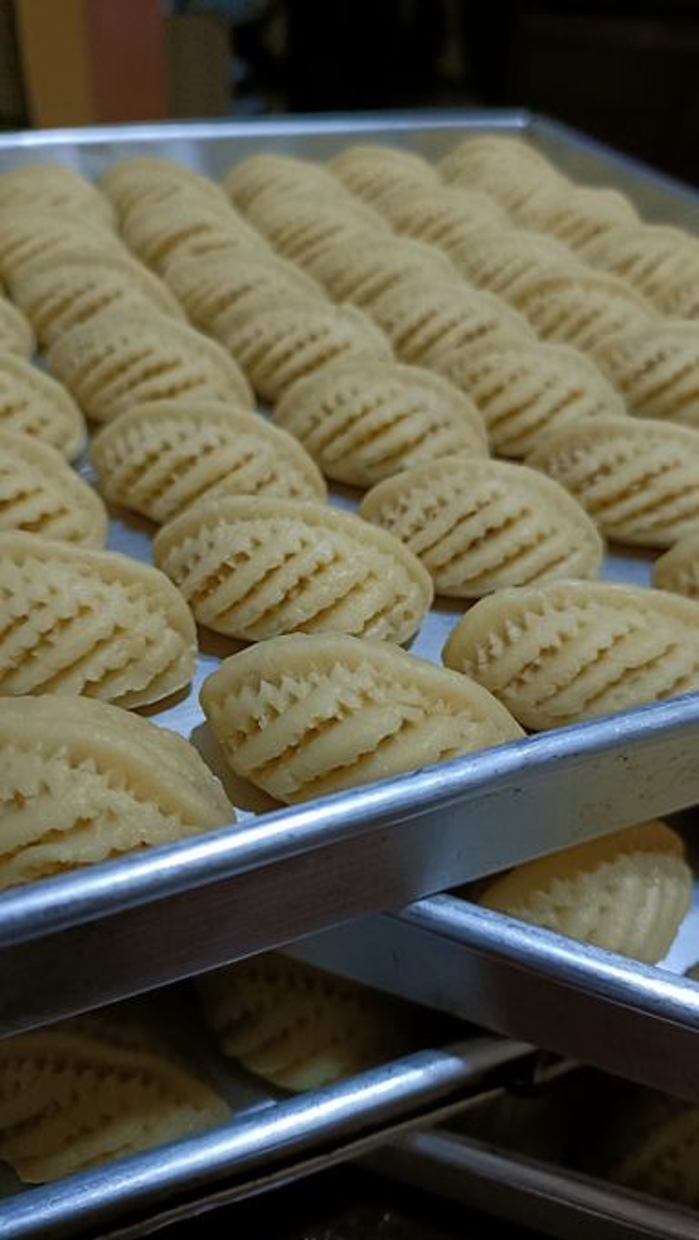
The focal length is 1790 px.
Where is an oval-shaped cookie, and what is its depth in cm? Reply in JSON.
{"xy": [343, 714], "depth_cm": 34.9}
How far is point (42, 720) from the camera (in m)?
0.332
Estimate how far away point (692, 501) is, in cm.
45.4
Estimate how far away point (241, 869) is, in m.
0.301
